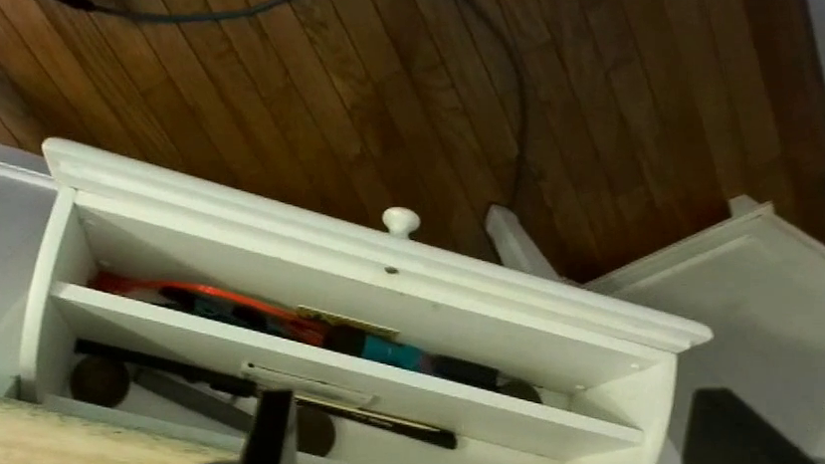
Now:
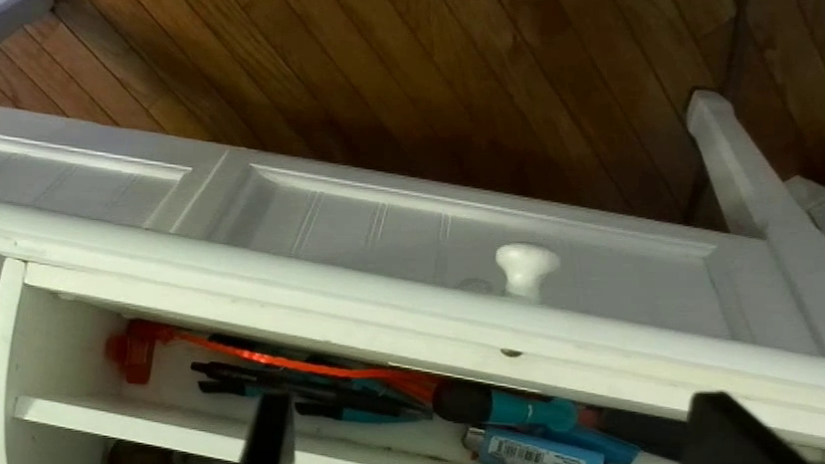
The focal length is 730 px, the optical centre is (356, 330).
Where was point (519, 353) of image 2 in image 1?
[396, 271]
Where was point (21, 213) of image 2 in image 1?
[88, 149]
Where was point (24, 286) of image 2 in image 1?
[73, 205]
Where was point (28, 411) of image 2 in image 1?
[62, 291]
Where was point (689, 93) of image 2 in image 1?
[487, 205]
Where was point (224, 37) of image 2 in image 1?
[119, 115]
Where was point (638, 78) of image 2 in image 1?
[451, 191]
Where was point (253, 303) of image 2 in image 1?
[232, 227]
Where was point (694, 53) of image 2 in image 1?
[491, 177]
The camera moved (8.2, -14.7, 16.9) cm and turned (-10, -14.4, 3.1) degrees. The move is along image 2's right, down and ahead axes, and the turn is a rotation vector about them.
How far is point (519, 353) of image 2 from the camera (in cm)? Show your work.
Match in image 1: (396, 271)
Lens distortion: small
With the camera's turn undone = (396, 271) rotated by (10, 14.4, -3.1) degrees = (584, 125)
Shift in y = 125 - 353 = -228 px
Pixels from centre = 125 - 330 = -205 px
Depth = (focal length * move down - pixels from centre * move ahead) / shift = (730 * (-14.7) - (-205) * 16.9) / (-228) = (-10731 - (-3464.5)) / (-228) = -7266.5 / (-228) = 31.9 cm
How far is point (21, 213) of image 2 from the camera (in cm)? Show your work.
Match in image 1: (88, 149)
Lens distortion: small
With the camera's turn undone = (88, 149) rotated by (10, 14.4, -3.1) degrees = (261, 32)
Shift in x = 261 - 21 = 240 px
Pixels from centre = 261 - 356 = -95 px
Depth = (focal length * move right - pixels from centre * move ahead) / shift = (730 * 8.2 - (-95) * 16.9) / 240 = (5986 - (-1605.5)) / 240 = 7591.5 / 240 = 31.6 cm
